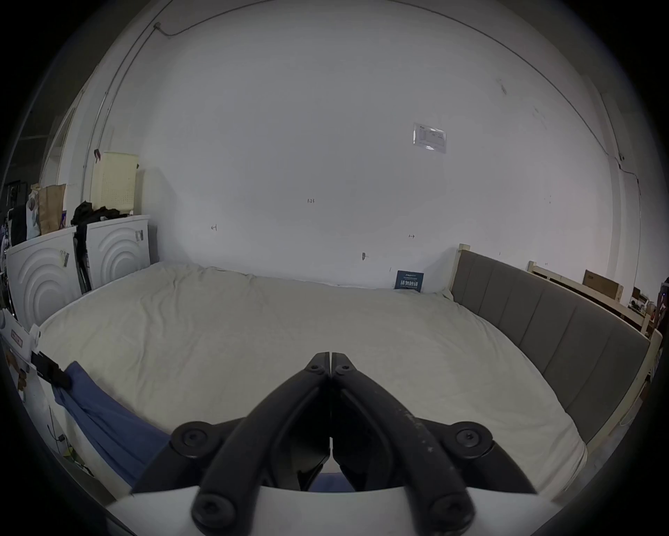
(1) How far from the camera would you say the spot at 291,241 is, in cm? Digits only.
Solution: 115.2
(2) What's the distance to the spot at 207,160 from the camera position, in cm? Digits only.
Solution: 102.6
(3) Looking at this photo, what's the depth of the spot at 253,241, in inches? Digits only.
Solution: 45.6
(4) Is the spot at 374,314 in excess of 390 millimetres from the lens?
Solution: yes
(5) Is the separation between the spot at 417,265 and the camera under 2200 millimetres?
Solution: yes
